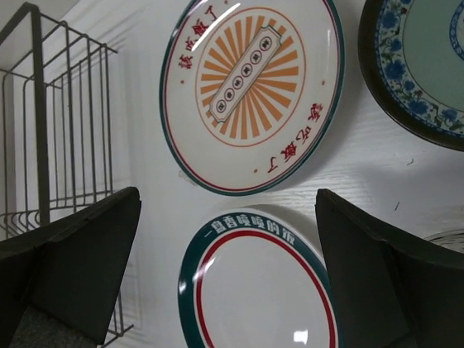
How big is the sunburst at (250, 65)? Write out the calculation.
Physical span ≈ 11.4 cm
Endpoints: (250, 15), (250, 140)
Span in the image = 140 - 15 = 125 px
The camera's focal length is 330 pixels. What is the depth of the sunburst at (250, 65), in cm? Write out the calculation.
Depth = focal length × physical span / span in the image = 330 × 11.4 / 125 = 30.1 cm
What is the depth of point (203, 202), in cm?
32.8
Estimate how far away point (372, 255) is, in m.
0.085
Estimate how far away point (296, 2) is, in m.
0.260
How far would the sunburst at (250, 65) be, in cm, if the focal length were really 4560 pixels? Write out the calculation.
Depth = focal length × physical span / span in the image = 4560 × 11.4 / 125 = 415.9 cm
